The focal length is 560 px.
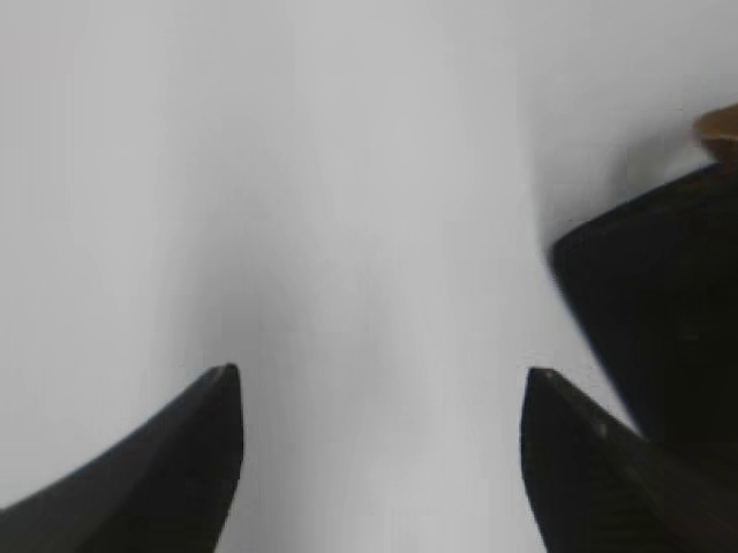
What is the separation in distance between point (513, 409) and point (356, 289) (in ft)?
0.342

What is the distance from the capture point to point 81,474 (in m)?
0.079

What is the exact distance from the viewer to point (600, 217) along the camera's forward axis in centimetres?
32.2

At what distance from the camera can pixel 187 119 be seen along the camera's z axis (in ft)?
1.109

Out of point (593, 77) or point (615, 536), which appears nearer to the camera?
point (615, 536)

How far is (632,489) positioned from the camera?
7.5 cm

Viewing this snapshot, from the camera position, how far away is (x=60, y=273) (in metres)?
0.317

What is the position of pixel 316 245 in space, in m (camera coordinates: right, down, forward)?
(-0.032, -0.008, 0.319)

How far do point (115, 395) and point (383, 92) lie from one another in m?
0.227

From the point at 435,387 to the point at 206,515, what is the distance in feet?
0.692

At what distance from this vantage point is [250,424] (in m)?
0.297

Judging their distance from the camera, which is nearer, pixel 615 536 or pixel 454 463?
pixel 615 536

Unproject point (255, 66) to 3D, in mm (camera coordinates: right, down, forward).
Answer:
(-71, -119, 346)

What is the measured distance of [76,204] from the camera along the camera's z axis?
0.326 meters

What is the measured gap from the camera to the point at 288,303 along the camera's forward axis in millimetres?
312

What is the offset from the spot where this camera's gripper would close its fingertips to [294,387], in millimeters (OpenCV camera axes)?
(-44, 35, 181)

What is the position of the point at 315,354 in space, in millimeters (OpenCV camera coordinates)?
(-31, 51, 305)

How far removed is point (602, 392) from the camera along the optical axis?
0.980 feet

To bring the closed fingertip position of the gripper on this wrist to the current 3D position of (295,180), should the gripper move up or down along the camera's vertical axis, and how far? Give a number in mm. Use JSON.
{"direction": "up", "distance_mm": 79}

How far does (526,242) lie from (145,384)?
221 millimetres

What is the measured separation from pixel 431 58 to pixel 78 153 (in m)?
0.217

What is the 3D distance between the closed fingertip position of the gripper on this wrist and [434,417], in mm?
186

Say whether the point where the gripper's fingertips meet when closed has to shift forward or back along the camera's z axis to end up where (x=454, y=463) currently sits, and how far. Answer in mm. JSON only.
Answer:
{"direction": "forward", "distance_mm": 171}

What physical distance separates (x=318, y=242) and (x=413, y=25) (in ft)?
0.493
